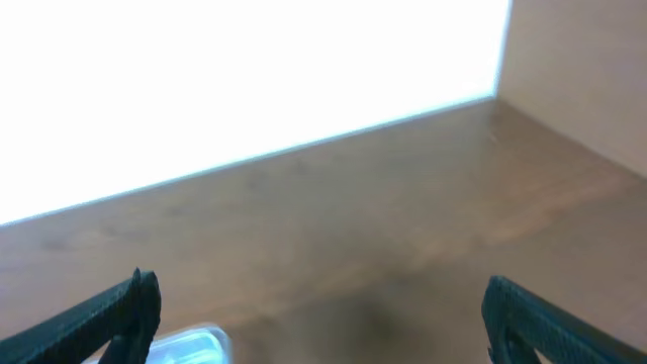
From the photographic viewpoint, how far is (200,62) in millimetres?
511

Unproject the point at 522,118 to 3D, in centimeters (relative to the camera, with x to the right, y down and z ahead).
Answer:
(40.2, -12.3, 64.8)

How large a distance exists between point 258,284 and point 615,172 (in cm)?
55.3

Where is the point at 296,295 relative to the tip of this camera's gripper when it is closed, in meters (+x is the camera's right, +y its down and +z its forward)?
(-0.029, 0.105, 0.303)

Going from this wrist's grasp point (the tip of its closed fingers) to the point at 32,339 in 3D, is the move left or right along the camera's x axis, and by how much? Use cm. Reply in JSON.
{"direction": "left", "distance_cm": 5.2}

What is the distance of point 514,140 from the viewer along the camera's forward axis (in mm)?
593

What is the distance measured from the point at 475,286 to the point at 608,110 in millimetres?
383

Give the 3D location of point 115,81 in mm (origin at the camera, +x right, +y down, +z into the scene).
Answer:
(-310, -150, 493)

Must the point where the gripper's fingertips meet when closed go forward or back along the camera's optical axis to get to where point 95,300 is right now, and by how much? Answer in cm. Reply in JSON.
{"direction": "back", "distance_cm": 2.2}

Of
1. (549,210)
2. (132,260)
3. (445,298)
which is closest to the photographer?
(445,298)

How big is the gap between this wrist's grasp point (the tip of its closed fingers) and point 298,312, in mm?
311

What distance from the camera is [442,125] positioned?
26.14 inches

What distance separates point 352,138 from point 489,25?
328 mm

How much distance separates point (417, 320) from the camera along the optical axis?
0.354m

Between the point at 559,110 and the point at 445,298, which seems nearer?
the point at 445,298

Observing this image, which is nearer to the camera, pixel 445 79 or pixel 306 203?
pixel 306 203

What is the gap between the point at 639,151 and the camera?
48.1 cm

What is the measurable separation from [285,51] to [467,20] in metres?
0.337

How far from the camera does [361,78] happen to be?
602 mm

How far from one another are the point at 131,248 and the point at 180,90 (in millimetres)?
259

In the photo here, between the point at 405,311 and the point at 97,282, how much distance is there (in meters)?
0.418

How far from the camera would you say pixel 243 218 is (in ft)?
1.711

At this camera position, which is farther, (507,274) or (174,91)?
(174,91)

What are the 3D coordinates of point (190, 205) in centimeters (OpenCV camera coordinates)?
(-22.4, 4.3, 56.5)

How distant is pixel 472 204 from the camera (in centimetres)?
47.9

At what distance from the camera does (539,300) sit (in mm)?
76

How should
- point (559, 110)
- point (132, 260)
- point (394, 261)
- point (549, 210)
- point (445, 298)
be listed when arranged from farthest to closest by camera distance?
1. point (559, 110)
2. point (132, 260)
3. point (549, 210)
4. point (394, 261)
5. point (445, 298)
